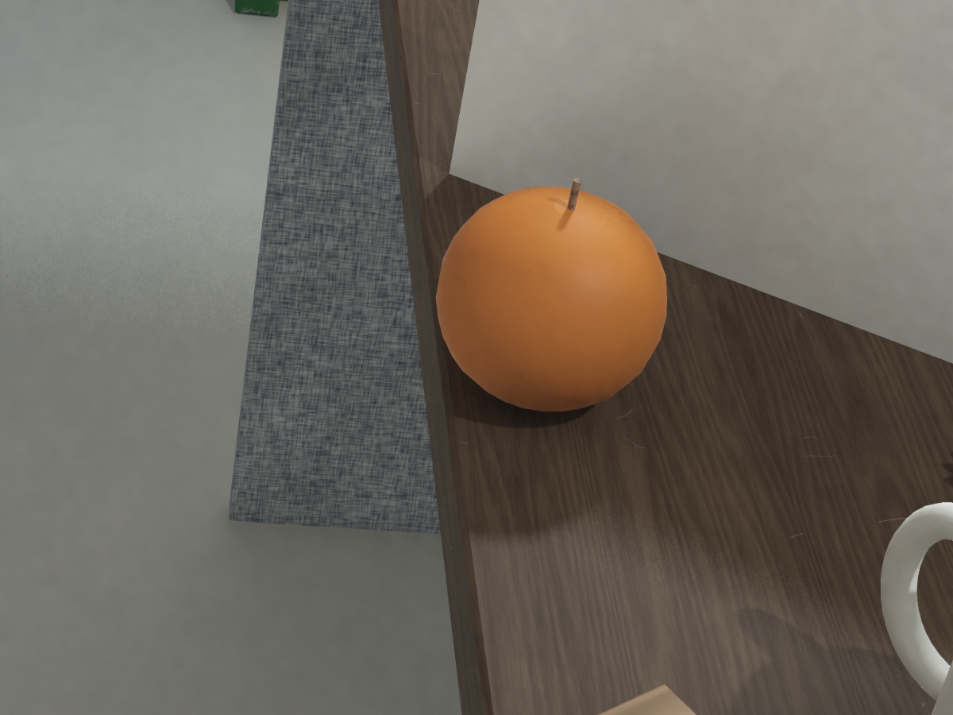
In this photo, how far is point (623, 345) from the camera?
648 millimetres

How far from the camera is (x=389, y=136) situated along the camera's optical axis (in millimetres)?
1521

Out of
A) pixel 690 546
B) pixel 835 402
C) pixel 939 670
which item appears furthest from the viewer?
pixel 835 402

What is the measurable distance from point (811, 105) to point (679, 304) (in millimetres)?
85

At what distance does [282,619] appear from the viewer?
1633 millimetres

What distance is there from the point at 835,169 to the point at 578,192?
12.3 centimetres

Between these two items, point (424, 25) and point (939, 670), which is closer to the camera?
point (939, 670)

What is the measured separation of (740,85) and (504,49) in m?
0.090

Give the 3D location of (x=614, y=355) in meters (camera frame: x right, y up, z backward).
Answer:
(0.043, 0.001, -0.647)

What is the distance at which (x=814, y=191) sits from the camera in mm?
736

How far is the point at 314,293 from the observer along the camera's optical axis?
1.595 meters

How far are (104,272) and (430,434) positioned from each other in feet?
4.354

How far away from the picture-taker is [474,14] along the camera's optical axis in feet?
3.003

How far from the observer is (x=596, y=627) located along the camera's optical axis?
0.599 meters

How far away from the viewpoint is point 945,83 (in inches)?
27.41

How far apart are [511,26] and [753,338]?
143 mm

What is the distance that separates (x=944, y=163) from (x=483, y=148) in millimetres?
175

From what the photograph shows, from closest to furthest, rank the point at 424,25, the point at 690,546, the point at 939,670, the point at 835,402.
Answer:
the point at 939,670
the point at 690,546
the point at 835,402
the point at 424,25

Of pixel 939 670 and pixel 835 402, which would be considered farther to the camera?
pixel 835 402

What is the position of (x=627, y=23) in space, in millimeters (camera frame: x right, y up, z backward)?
(53, 118, -736)

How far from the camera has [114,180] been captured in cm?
212.3

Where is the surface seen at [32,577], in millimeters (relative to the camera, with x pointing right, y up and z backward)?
(-347, -171, -1627)

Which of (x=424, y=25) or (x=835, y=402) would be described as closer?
(x=835, y=402)
